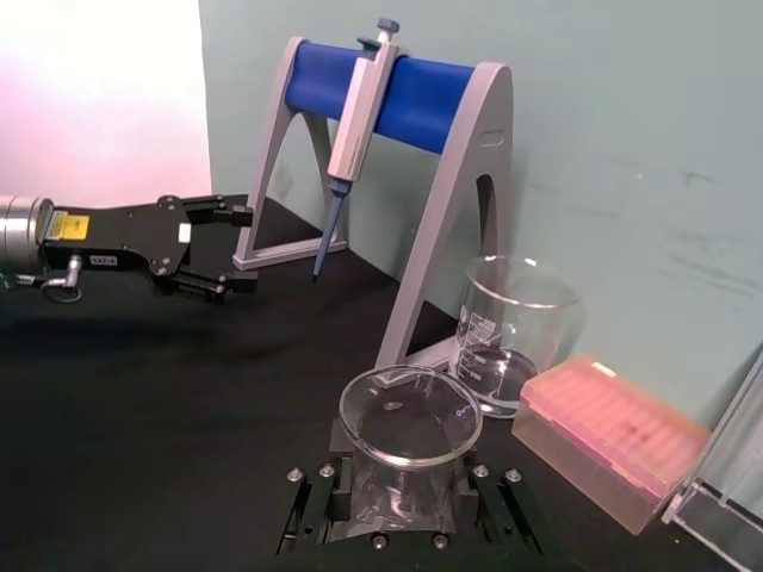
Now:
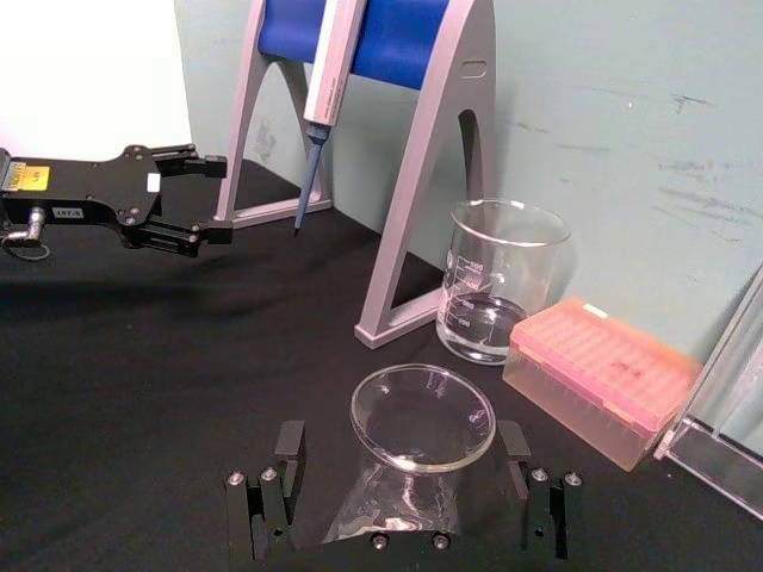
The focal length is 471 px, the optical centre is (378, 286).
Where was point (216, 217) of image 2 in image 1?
[235, 257]
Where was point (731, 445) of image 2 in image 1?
[739, 512]
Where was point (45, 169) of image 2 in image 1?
[85, 219]
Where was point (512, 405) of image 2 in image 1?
[520, 460]
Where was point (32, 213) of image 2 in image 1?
[71, 261]
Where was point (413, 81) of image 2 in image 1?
[434, 145]
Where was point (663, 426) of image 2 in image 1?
[671, 490]
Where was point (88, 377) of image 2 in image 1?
[112, 417]
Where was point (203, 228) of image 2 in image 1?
[229, 278]
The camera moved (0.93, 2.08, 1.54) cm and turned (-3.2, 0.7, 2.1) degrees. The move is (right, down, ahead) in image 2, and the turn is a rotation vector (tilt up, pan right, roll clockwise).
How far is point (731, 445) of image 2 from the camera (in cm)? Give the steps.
Match in image 1: (739, 512)
Lens distortion: small
Without the rotation = (739, 512) rotated by (3.2, -0.7, -2.1) degrees = (729, 466)
Parallax in y = 466 - 445 = 21 px
Pixels from centre = 466 - 286 = 180 px
Depth = (focal length * move down - pixels from centre * move ahead) / parallax = (471 * 2.08 - 180 * 1.54) / 21 = (979.68 - 277.2) / 21 = 702.48 / 21 = 33.5 cm
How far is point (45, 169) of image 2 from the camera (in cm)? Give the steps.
Match in image 1: (85, 219)
Lens distortion: small
Without the rotation = (85, 219) rotated by (3.2, -0.7, -2.1) degrees = (71, 202)
Parallax in y = 202 - 169 = 33 px
Pixels from centre = 202 - 286 = -84 px
Depth = (focal length * move down - pixels from centre * move ahead) / parallax = (471 * 2.08 - (-84) * 1.54) / 33 = (979.68 - (-129.36)) / 33 = 1109.04 / 33 = 33.6 cm
